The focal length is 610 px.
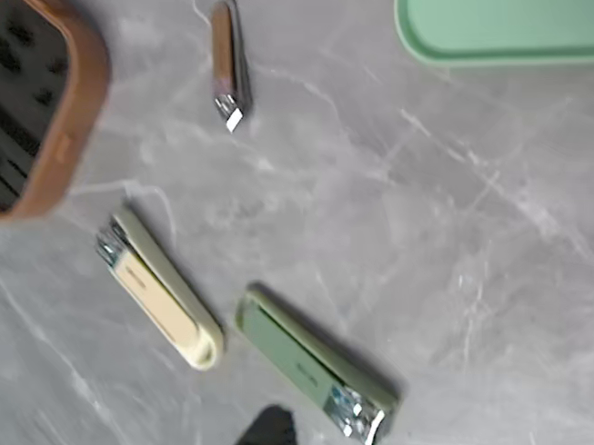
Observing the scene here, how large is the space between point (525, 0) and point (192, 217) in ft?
0.615

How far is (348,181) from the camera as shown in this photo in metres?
0.270

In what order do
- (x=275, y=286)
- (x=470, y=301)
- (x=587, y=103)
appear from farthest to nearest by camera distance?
(x=275, y=286) → (x=470, y=301) → (x=587, y=103)

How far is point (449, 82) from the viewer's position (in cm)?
23.9

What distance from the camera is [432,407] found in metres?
0.253

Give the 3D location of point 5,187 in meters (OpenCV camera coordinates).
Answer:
(-0.155, -0.023, 0.383)

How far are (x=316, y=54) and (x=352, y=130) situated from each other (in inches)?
1.49

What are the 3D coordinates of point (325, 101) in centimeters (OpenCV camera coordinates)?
(1.4, -5.1, 27.4)

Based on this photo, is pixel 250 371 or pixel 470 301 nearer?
pixel 470 301

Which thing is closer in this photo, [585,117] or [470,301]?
[585,117]

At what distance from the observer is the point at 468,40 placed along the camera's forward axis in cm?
23.3

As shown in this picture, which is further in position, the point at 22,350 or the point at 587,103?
the point at 22,350

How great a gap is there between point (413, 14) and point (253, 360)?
0.163 m

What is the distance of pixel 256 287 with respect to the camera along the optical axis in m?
0.301

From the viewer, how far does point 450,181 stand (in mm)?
242

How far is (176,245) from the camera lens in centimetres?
32.9

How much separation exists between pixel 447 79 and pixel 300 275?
0.345 ft

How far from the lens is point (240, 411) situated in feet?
1.015

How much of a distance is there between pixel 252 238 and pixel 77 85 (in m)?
0.122

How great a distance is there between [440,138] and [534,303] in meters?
0.070

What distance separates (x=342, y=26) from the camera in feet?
0.873

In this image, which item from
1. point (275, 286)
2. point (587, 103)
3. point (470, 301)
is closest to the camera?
point (587, 103)

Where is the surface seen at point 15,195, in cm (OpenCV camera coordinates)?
(-14.7, -1.8, 37.7)
